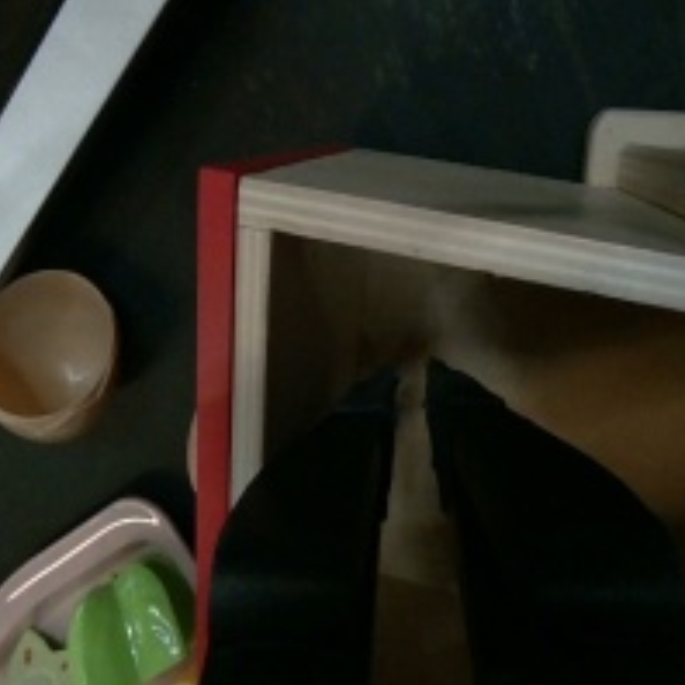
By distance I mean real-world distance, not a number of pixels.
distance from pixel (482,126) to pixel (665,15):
5.2 cm
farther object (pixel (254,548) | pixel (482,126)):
pixel (482,126)
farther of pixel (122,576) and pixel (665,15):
pixel (122,576)
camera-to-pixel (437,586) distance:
18.7 cm
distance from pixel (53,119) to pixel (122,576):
11.7 cm
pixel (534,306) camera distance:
15.8 cm
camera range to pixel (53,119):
14.9 cm
